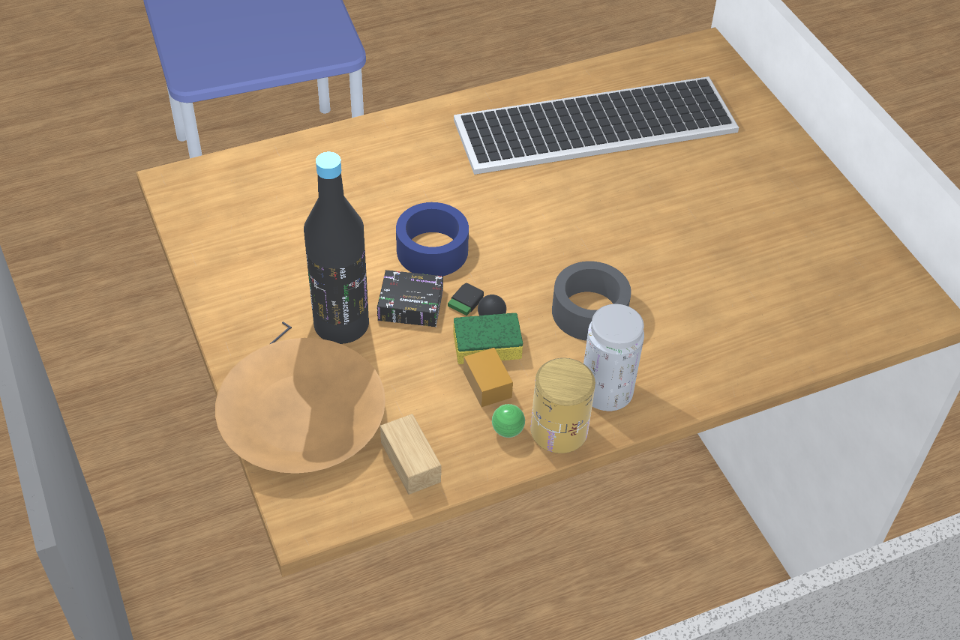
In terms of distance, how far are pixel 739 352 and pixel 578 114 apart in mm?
510

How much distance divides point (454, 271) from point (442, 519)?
0.40 metres

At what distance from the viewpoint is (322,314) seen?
1730 millimetres

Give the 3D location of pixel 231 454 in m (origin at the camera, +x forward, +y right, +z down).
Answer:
(2.743, -0.524, 0.284)

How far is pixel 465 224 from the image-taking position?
1.86 m

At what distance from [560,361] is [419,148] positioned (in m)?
0.56

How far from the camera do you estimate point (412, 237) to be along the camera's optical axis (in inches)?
74.73

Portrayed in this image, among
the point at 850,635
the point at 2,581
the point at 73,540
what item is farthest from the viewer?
the point at 2,581

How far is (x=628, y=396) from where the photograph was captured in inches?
66.65

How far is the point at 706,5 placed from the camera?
3822 millimetres

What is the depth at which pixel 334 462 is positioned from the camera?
1.61 metres

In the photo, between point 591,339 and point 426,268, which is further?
point 426,268

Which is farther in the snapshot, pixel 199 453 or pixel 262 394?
pixel 199 453

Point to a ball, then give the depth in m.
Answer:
(491,305), 1.772 m

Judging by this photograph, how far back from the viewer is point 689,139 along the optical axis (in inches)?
80.92

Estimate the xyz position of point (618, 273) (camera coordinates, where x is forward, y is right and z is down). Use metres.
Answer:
(1.802, 0.192, -0.064)

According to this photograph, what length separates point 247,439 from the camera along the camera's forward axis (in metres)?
1.65

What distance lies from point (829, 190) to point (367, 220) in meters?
0.70
